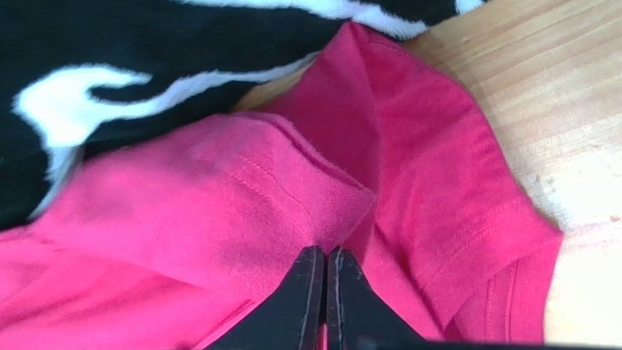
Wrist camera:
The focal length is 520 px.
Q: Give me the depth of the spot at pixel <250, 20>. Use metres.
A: Close to 0.192 m.
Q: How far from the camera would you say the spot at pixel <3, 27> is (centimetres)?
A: 17.7 cm or so.
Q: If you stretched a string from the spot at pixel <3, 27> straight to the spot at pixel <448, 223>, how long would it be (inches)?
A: approx 7.6 in
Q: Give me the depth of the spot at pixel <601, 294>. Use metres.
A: About 0.232 m.
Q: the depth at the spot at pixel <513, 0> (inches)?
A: 8.9 in, roughly.
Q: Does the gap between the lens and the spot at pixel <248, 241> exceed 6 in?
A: Yes.
